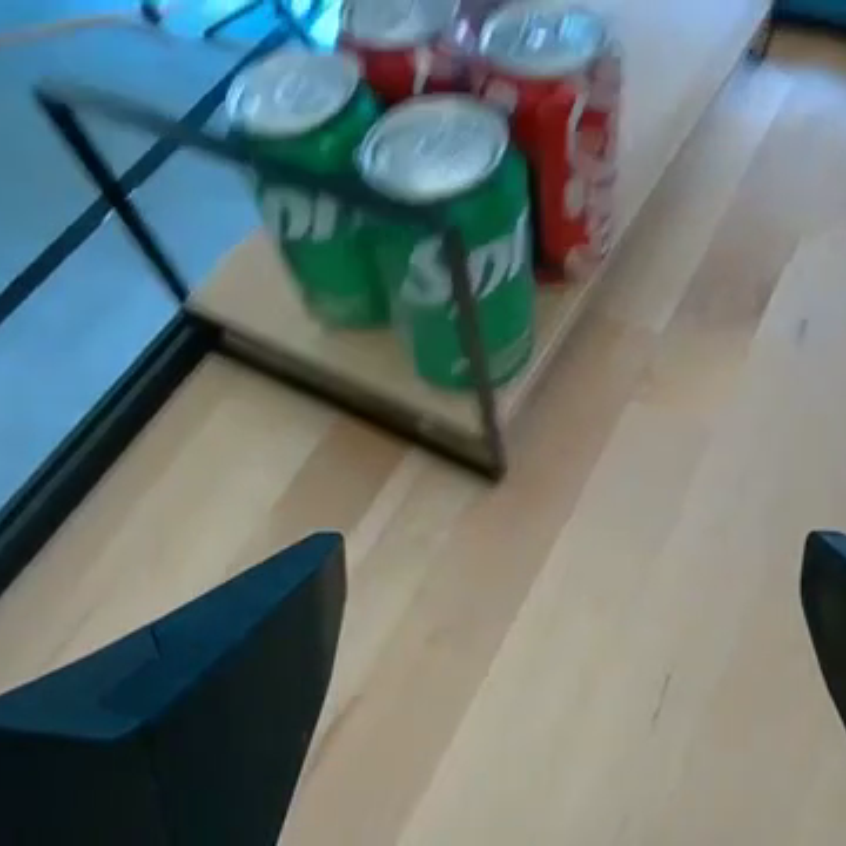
To line up with the green can at (438, 156), should the gripper slide right or left? Left.
gripper needs to line up with the red Coca-Cola can at (391, 34). which way should it move sideways, left or right? Left.
If the gripper moves 10 cm straight forward, do its fingertips overshoot the position level with the green can at (438, 156)? Return a boolean. False
Would the fingertips go beyond being level with the red Coca-Cola can at (391, 34) if the gripper moved 50 cm the way it points? Return a boolean. True
In which vertical direction within the image would the gripper move toward the green can at (438, 156)? Up.
